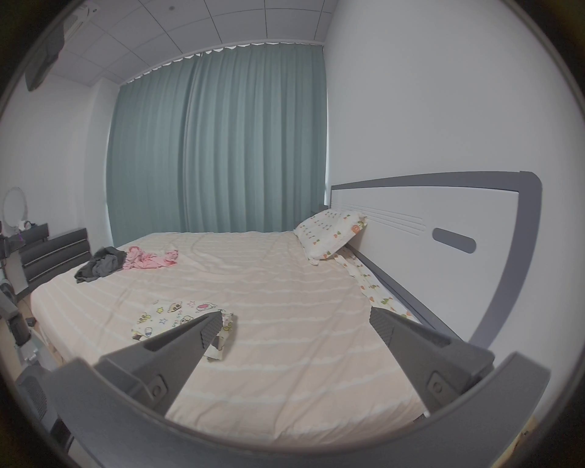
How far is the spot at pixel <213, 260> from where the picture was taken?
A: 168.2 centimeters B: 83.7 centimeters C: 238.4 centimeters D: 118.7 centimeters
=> B: 83.7 centimeters
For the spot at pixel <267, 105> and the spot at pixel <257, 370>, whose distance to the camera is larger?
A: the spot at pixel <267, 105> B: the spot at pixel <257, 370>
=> A: the spot at pixel <267, 105>
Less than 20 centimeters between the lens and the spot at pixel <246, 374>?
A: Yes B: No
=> B: No
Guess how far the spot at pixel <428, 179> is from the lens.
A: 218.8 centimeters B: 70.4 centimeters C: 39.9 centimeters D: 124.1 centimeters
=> C: 39.9 centimeters
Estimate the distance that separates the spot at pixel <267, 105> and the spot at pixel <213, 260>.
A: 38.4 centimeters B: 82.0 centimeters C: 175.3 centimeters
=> C: 175.3 centimeters
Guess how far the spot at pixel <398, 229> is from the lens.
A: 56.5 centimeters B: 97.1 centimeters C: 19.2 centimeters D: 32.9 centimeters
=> A: 56.5 centimeters
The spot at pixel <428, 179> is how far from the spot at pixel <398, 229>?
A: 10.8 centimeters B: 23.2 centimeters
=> B: 23.2 centimeters
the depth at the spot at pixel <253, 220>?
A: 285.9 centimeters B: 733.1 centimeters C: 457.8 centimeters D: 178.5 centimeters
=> D: 178.5 centimeters
